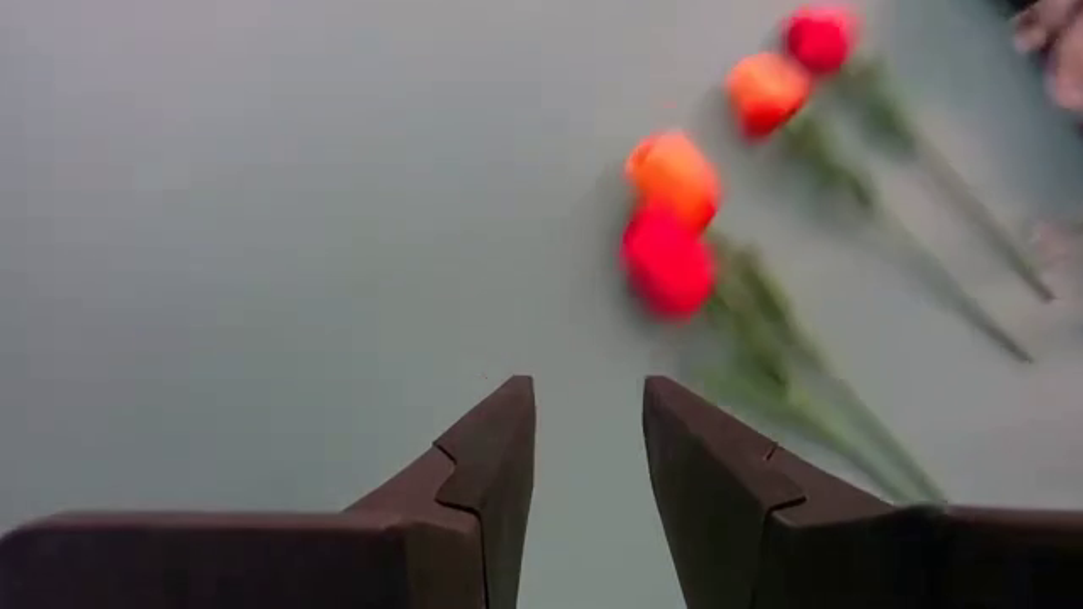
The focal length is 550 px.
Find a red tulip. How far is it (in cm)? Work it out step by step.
Position in the image: (664, 251)
Endpoints: (628, 226), (704, 302)
Size in the image = sqrt((704 - 628)**2 + (302 - 226)**2) = 107 px
Real size ~ 4.5 cm
Depth = focal length * real size / size in the image = 550 * 4.5 / 107 = 23.1 cm
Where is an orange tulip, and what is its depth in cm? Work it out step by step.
Position in the image: (670, 171)
Endpoints: (629, 155), (720, 196)
Size in the image = sqrt((720 - 629)**2 + (196 - 155)**2) = 100 px
Real size ~ 4.3 cm
Depth = focal length * real size / size in the image = 550 * 4.3 / 100 = 23.6 cm
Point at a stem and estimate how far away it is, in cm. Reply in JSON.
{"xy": [938, 168], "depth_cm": 40.9}
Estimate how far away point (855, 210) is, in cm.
34.4
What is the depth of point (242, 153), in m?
0.182
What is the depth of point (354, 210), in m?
0.195
